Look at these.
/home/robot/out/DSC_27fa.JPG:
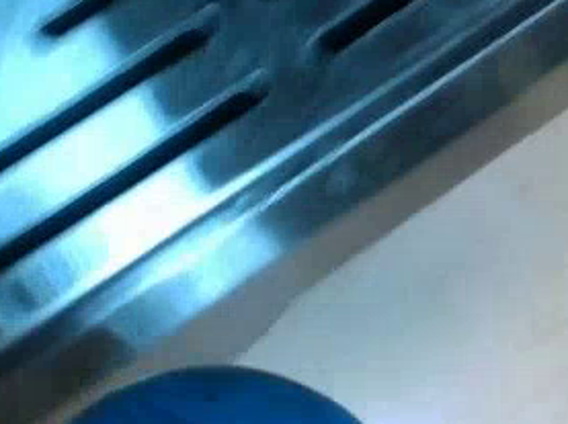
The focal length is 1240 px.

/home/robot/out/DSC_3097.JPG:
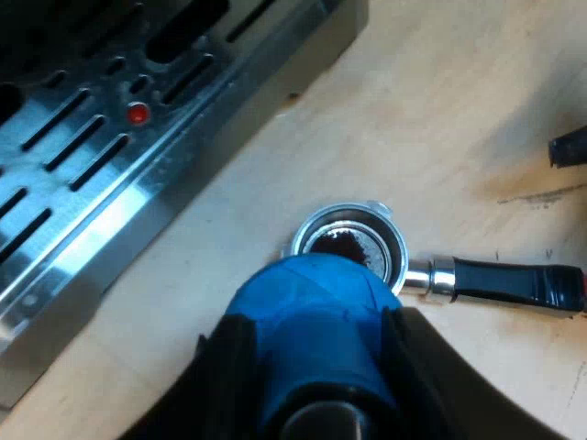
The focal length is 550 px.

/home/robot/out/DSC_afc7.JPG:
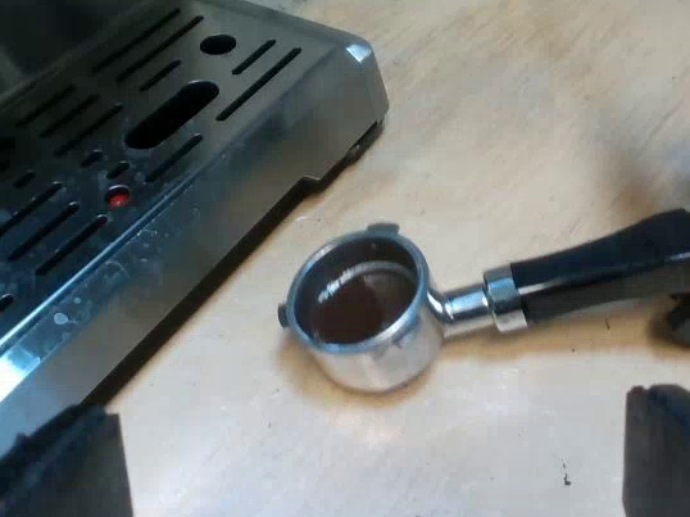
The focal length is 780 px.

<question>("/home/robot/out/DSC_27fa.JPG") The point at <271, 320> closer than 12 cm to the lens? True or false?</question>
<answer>False</answer>
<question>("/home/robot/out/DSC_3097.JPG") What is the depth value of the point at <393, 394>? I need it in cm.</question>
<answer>10.6 cm</answer>
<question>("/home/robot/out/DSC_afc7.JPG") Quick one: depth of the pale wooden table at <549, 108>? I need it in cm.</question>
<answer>44.8 cm</answer>
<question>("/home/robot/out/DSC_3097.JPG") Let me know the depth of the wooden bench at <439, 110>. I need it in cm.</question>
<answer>36.0 cm</answer>
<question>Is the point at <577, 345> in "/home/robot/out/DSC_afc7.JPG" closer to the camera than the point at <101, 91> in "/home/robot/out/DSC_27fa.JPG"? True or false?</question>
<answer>False</answer>
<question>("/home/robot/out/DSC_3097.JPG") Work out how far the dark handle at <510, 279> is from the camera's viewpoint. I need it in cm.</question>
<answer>30.0 cm</answer>
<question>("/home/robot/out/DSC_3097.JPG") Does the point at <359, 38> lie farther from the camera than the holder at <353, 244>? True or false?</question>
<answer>True</answer>
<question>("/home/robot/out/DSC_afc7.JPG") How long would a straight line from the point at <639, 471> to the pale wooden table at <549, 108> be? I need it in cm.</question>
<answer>36.2 cm</answer>
